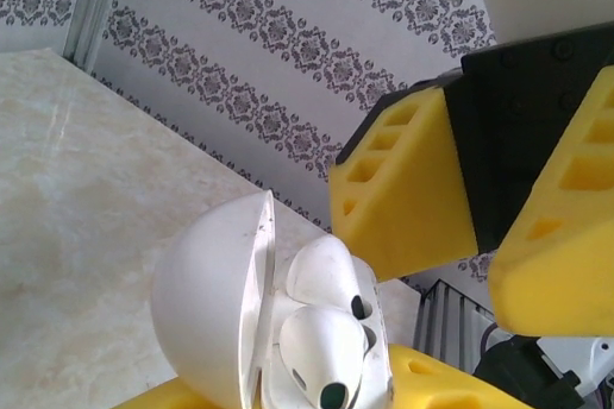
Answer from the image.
Operator: The white earbud at (321, 340) width (inches)?
Robot: 0.5
Operator: Distance of the white earbud at (321, 340) from the lens (inches)?
Robot: 2.7
